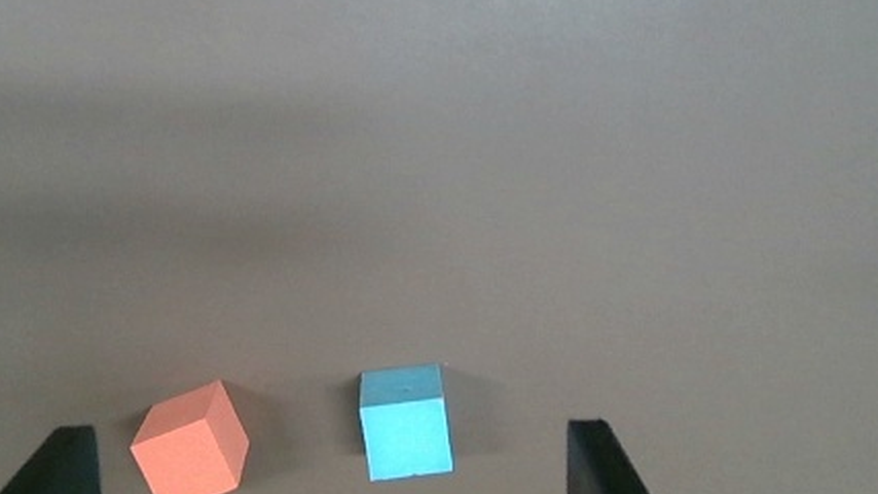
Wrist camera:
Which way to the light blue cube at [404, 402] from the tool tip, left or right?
Right, judging by the image.
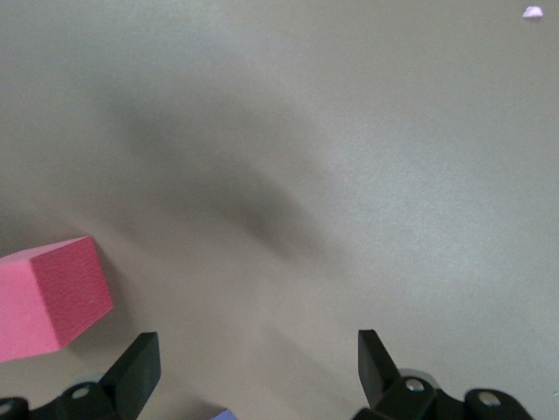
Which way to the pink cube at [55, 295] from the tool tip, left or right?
Left, judging by the image.
